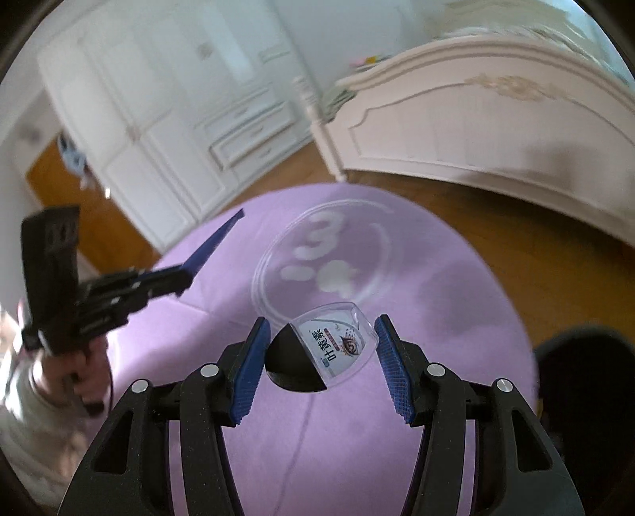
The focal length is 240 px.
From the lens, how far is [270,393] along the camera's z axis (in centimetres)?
16.0

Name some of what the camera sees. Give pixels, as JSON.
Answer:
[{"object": "clear packet", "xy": [333, 349]}]

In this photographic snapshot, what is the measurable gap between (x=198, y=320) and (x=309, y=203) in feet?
0.636

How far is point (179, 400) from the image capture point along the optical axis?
63 millimetres

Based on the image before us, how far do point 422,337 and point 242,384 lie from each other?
11.1 cm

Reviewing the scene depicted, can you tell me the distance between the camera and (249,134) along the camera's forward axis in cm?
192.7

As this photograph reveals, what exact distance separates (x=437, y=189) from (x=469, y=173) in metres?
0.306

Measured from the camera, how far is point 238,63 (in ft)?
5.169

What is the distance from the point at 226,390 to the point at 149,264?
2540 millimetres

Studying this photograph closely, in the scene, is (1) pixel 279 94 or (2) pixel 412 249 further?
(1) pixel 279 94

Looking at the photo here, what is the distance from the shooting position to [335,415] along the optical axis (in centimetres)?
13.1

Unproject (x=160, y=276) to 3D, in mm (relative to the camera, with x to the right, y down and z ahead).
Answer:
(-129, 10, 172)

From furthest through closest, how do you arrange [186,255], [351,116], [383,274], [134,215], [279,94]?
1. [279,94]
2. [134,215]
3. [351,116]
4. [186,255]
5. [383,274]

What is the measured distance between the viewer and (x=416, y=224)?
0.664 ft

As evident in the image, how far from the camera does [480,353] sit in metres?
0.113

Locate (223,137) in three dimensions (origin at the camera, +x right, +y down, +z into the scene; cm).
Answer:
(-82.5, -110.1, 180.6)

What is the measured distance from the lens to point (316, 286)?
0.211 metres

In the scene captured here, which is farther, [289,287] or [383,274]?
[289,287]
